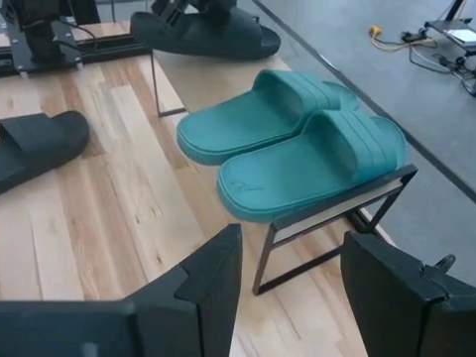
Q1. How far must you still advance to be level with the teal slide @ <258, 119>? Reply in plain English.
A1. Only counting the approach direction, the teal slide @ <258, 119> is forward of the fingertip plane by 0.318 metres.

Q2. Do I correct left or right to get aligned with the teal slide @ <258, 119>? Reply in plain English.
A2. For alignment with the teal slide @ <258, 119>, the direction of travel is left.

